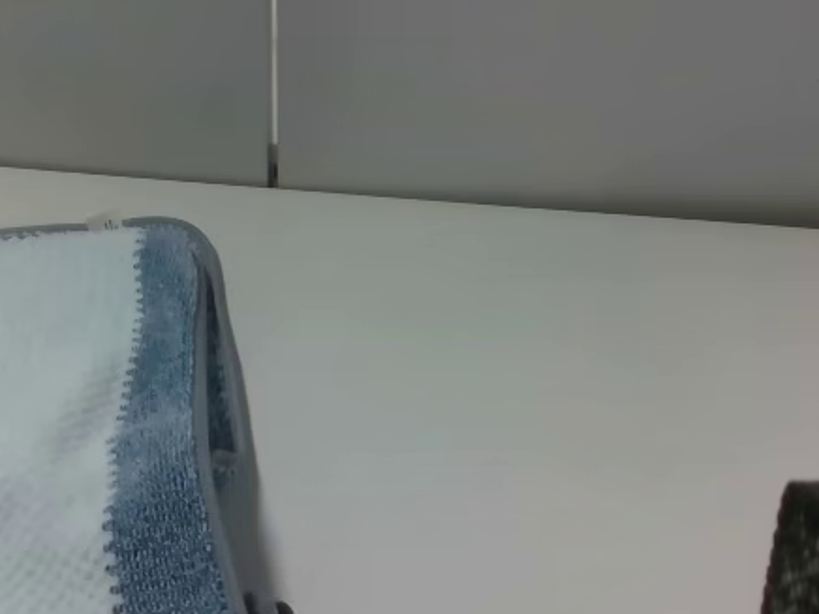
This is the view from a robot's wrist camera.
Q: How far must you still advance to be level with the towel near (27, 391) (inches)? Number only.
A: 14.7
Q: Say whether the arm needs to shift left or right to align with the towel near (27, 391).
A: left
